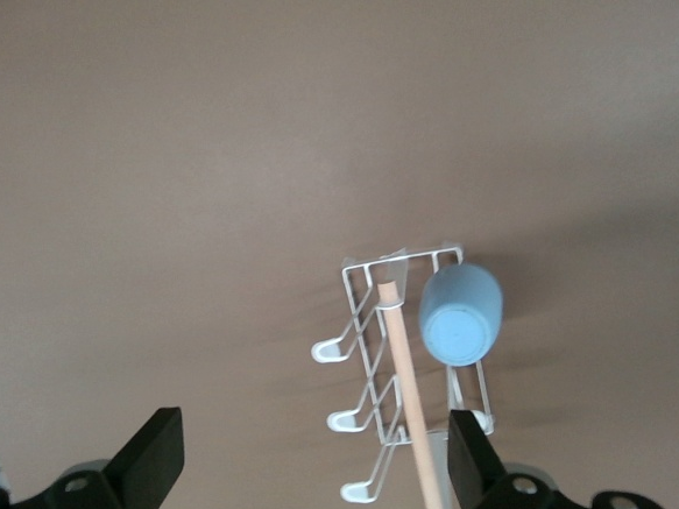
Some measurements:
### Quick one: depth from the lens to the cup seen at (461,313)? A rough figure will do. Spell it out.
Three hundred fifty millimetres.

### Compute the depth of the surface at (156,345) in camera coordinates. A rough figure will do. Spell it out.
Five hundred ninety millimetres.

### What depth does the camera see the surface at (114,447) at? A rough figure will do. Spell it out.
Six hundred thirty-six millimetres.

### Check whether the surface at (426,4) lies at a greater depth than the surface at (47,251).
Nope.

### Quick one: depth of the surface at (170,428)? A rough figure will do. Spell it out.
One hundred thirty-nine millimetres.

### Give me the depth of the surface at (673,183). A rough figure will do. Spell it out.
Four hundred forty-five millimetres.

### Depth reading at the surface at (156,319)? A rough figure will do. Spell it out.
Five hundred eighty-two millimetres.

